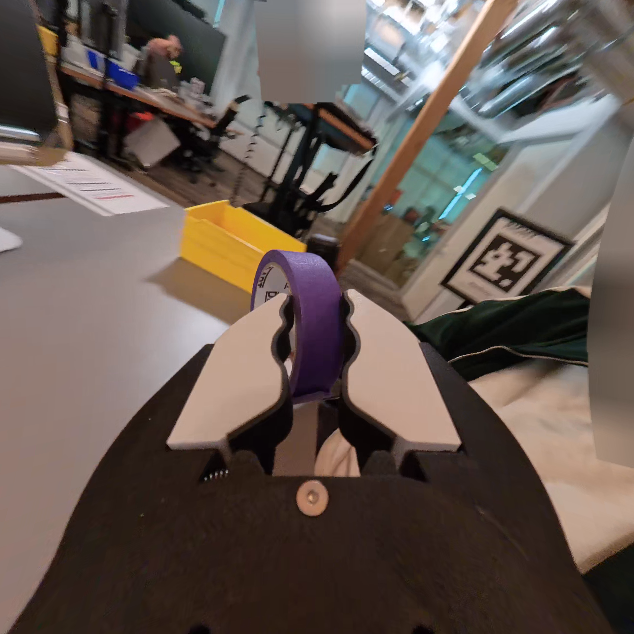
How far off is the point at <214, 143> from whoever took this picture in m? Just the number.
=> 3.41
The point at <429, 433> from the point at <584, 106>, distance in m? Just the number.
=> 4.10
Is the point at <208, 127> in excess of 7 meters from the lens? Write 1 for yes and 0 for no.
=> 0
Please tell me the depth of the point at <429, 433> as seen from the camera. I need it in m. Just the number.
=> 0.07
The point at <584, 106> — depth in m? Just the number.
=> 2.55
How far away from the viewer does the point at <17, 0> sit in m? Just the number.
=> 0.28
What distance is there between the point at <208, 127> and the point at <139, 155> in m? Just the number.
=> 0.98
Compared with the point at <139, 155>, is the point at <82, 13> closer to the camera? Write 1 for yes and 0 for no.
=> 1
